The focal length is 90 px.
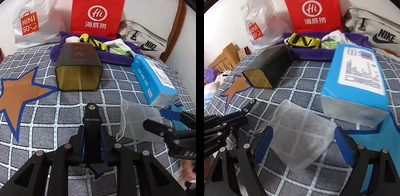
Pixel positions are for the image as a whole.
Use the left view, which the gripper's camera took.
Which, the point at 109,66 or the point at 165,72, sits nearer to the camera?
the point at 109,66

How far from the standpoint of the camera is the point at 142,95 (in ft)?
0.707

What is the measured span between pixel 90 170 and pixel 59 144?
0.057 meters

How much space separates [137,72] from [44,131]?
271 millimetres

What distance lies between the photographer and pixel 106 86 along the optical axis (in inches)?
8.02

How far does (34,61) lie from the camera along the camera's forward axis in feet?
0.737

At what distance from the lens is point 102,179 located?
9.2cm

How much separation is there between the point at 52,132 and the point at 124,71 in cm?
24.6

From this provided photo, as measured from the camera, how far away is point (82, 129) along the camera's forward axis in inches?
4.14

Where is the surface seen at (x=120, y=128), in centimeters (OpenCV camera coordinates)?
(4.0, 5.1, 14.9)

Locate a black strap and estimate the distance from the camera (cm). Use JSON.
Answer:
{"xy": [91, 120], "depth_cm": 12.4}

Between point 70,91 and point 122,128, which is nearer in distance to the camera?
point 122,128

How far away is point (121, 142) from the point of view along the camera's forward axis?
13.4cm

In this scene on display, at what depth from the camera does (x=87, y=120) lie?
0.123m

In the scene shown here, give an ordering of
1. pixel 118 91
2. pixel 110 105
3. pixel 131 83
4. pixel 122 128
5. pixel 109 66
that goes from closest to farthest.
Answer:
pixel 122 128, pixel 110 105, pixel 118 91, pixel 131 83, pixel 109 66

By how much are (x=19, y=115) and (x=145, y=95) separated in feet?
0.913

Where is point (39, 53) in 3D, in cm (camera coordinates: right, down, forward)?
(-20.8, -16.5, 25.7)

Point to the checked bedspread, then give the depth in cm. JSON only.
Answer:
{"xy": [33, 117], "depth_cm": 12.5}

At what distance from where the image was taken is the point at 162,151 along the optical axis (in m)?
0.131
